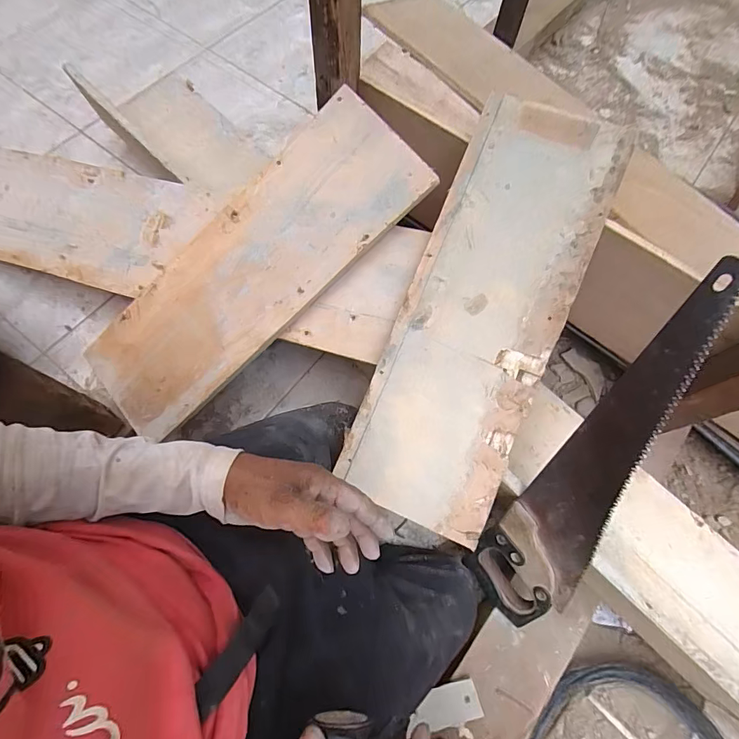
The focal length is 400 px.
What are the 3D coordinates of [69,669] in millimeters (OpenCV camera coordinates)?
(-171, 171, 230)

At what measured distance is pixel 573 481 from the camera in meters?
0.47

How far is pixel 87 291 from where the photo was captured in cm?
77.6

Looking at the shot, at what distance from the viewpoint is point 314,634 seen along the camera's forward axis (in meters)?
0.42

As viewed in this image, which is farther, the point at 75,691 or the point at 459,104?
the point at 459,104

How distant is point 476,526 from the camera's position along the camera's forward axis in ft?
1.66

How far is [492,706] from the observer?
536mm

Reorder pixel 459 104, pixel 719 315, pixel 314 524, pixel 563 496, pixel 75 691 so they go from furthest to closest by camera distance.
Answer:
1. pixel 459 104
2. pixel 563 496
3. pixel 719 315
4. pixel 314 524
5. pixel 75 691

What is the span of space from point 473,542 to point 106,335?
0.62m

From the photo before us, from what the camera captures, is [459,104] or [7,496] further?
[459,104]

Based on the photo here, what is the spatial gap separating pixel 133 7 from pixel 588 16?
1.26 meters

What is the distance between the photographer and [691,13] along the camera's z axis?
1187 millimetres

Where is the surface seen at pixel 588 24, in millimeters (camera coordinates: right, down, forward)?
(622, -979, 1147)

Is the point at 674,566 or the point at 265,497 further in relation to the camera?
the point at 674,566

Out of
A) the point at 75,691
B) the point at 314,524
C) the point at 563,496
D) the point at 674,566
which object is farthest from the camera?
the point at 674,566

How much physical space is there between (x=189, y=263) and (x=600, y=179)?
0.58 m

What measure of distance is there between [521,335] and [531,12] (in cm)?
108.8

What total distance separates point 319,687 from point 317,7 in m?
0.76

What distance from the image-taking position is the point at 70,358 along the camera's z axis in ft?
2.44

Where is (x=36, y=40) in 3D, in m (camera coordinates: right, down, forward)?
(-0.835, -0.824, 1.014)

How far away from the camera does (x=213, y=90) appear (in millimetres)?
1057

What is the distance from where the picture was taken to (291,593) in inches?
16.67

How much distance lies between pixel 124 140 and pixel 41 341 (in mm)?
456
